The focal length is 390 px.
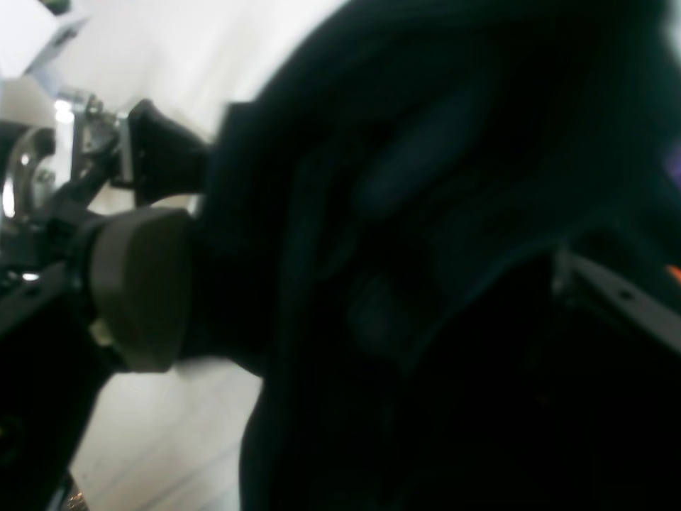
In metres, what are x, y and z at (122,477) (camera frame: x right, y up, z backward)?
(-0.141, -0.143, -0.245)

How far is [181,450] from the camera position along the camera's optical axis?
234 mm

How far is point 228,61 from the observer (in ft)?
0.963

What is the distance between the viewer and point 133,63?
0.341 m

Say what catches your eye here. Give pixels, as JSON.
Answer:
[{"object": "cloth", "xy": [413, 233]}]

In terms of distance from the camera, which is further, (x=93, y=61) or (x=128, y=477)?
(x=93, y=61)

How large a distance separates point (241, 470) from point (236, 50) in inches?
11.35

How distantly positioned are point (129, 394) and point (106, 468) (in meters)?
0.049

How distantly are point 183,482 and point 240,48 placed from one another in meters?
0.299

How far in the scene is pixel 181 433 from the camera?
0.776 feet

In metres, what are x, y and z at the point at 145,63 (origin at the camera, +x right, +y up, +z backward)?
(-0.171, 0.168, -0.334)

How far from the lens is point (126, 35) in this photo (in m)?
0.356

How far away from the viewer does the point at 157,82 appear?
32.1 centimetres

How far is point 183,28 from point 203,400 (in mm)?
300

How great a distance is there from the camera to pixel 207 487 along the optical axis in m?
0.221

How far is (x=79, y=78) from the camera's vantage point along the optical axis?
0.371 m

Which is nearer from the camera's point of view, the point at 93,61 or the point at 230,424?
the point at 230,424
